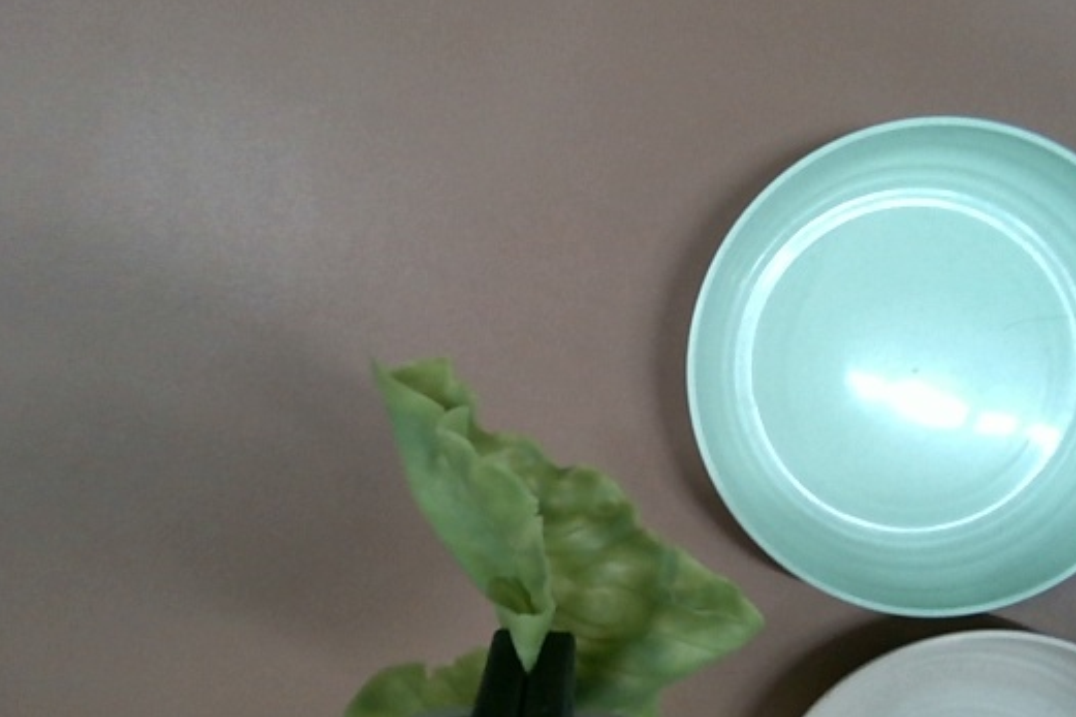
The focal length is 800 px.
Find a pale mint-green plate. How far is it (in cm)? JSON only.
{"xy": [940, 350], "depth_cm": 33.5}
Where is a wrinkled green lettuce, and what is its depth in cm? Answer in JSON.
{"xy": [550, 540], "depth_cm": 16.0}
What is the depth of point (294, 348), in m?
0.35
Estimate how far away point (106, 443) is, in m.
0.35
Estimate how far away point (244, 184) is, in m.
0.34
